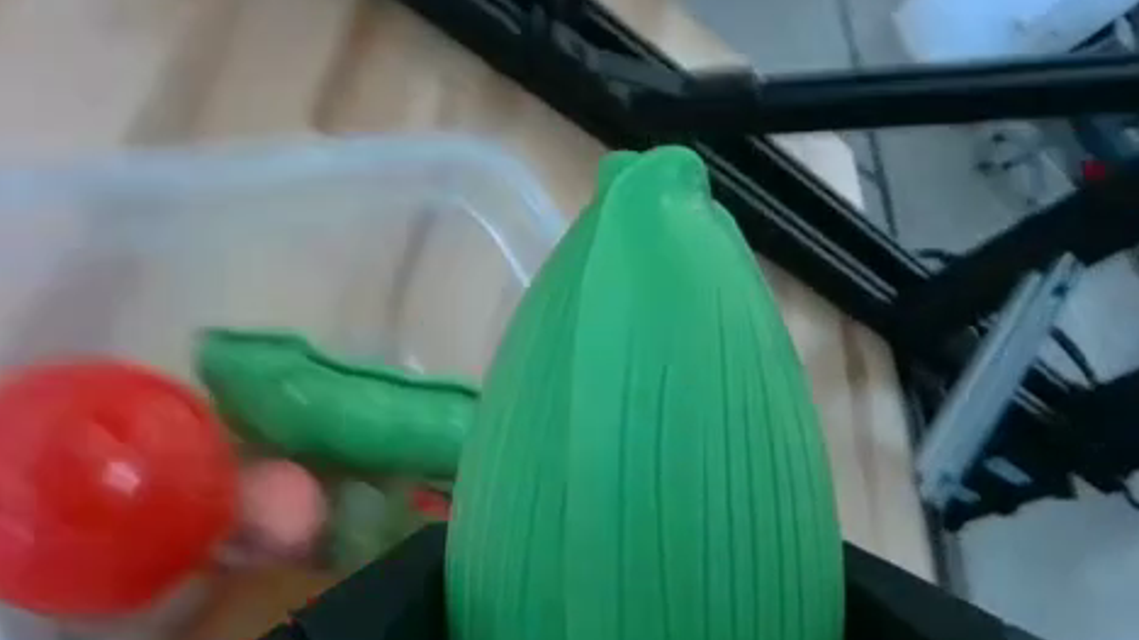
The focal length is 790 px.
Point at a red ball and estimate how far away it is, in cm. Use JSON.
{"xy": [83, 483], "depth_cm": 16.2}
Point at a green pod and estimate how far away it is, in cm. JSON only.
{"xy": [334, 402], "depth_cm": 21.6}
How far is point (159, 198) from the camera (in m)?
0.257
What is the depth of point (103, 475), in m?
0.165
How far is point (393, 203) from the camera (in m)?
0.324
